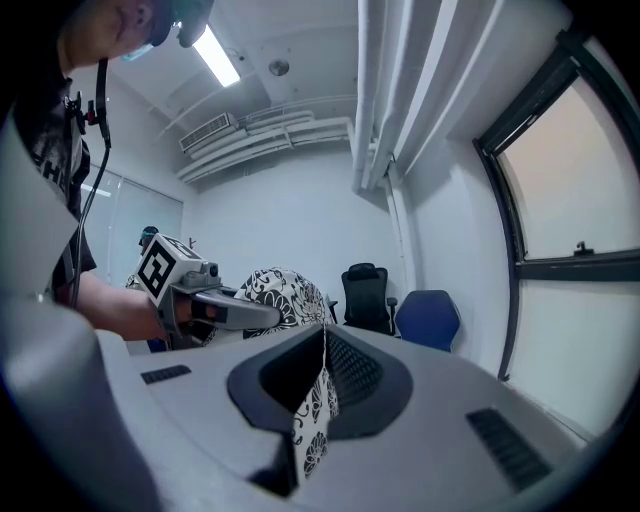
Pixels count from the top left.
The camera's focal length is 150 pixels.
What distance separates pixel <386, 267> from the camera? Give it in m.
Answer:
1.761 meters
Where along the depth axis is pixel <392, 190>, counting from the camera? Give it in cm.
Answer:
130.0 centimeters
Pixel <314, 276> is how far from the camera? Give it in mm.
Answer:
1868 millimeters
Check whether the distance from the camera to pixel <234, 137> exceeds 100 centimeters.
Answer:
yes
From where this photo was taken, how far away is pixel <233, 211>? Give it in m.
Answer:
2.089 meters
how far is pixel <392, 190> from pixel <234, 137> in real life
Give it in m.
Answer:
2.036 meters
